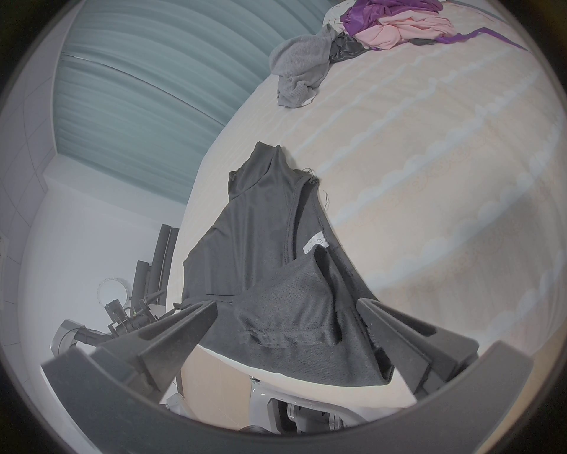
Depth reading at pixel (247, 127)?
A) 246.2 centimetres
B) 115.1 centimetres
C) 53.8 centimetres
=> C
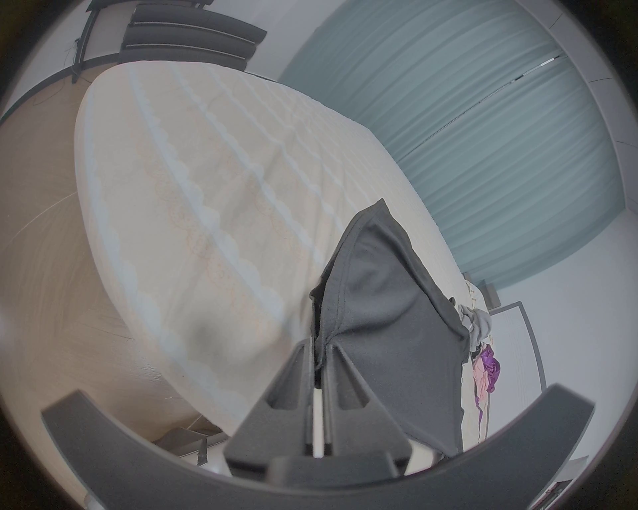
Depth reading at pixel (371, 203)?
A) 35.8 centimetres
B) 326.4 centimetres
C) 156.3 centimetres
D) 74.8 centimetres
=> A
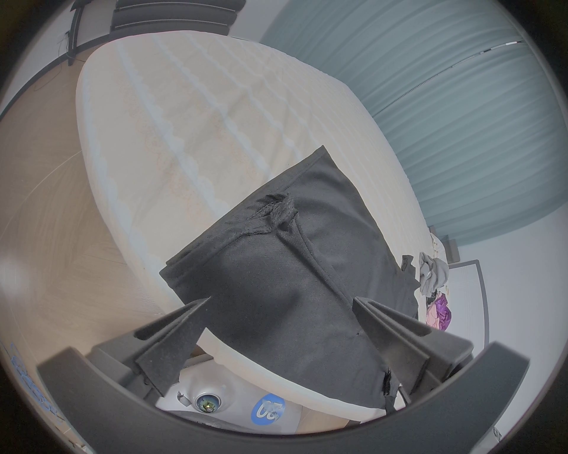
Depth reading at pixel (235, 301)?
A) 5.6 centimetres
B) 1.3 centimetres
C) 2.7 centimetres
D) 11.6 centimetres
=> D
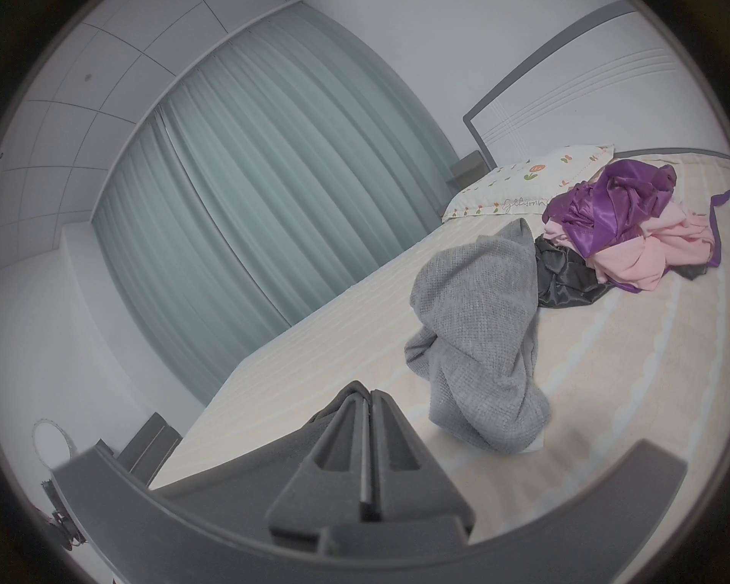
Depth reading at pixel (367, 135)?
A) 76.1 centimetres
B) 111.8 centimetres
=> B
